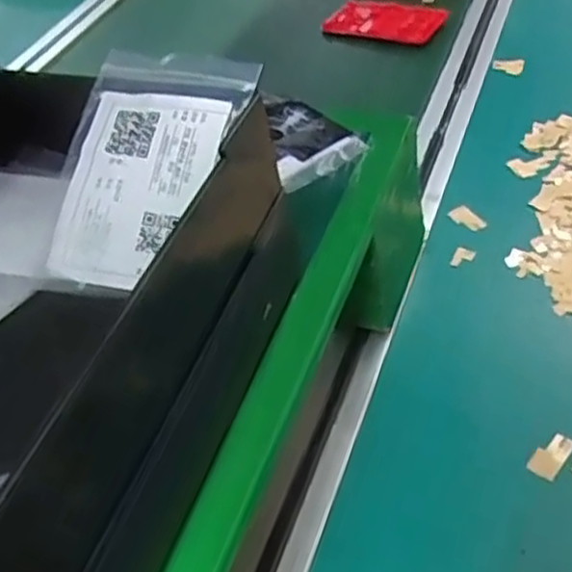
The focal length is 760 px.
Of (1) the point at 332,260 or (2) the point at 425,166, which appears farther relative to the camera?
(2) the point at 425,166

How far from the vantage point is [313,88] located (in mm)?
1159

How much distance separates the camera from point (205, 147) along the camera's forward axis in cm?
30.6

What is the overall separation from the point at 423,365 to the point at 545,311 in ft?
0.284

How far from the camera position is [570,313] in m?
0.468

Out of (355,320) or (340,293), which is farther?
(355,320)

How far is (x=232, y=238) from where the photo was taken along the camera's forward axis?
1.883 ft

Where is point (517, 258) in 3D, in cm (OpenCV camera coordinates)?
(15.6, -1.8, 50.2)

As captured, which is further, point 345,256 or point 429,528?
point 429,528

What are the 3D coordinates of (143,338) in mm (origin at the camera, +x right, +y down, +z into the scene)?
(-91, 32, 521)

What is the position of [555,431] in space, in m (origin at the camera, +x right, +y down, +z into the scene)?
(0.150, 0.081, 0.423)

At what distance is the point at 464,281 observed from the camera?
1.649 ft

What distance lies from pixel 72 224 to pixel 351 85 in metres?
0.882

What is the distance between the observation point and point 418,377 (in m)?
0.466

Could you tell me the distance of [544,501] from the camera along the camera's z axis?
40.8 cm

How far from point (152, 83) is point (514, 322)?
0.901ft

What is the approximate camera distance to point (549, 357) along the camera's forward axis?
0.452 metres

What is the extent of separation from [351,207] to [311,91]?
2.563 ft

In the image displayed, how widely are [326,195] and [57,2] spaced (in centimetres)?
75.8

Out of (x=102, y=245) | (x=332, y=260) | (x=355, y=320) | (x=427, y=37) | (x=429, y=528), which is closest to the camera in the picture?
(x=102, y=245)

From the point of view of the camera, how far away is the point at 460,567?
431 mm

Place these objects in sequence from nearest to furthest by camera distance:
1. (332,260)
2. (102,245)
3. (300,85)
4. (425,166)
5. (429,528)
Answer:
(102,245) < (332,260) < (429,528) < (425,166) < (300,85)
